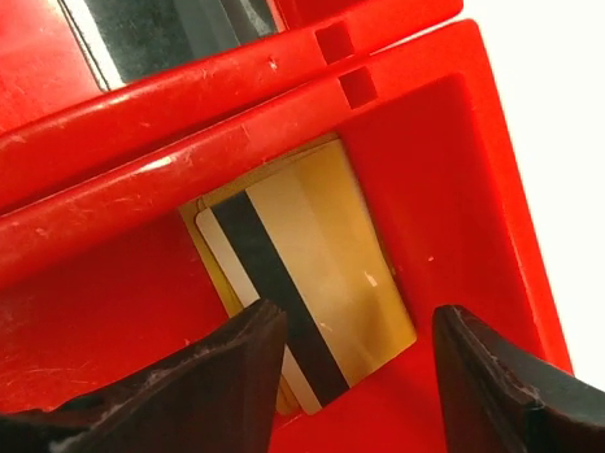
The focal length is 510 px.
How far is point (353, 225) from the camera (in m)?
0.184
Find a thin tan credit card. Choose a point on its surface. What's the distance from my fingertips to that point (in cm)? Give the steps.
Where the fingertips would meet: pixel (358, 315), depth ~ 14.9 cm
Thin tan credit card: pixel (294, 242), depth ~ 17.6 cm
Ahead = object depth - fingertip depth = 17.6 - 14.9 = 2.7 cm
Right of the fingertips ~ -2.2 cm
Down from the fingertips ~ -2.2 cm
Distance = sqrt(ahead**2 + right**2 + down**2) = sqrt(2.7**2 + (-2.2)**2 + (-2.2)**2) = 4.1 cm
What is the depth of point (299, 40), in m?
0.099
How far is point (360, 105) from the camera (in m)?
0.104
